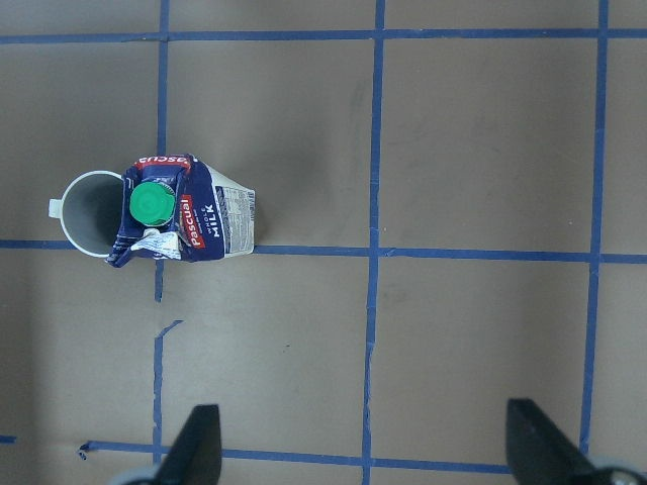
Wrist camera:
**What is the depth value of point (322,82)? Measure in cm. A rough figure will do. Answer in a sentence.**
The depth is 52 cm.

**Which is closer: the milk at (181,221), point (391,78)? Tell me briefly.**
Closer: the milk at (181,221)

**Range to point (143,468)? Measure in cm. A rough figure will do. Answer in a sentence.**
That's 56 cm.

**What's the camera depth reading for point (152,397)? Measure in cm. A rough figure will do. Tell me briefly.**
Maybe 55 cm.

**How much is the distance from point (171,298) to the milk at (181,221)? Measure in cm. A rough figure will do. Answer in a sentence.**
I get 22 cm.

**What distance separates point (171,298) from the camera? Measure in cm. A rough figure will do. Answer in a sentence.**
The depth is 55 cm.

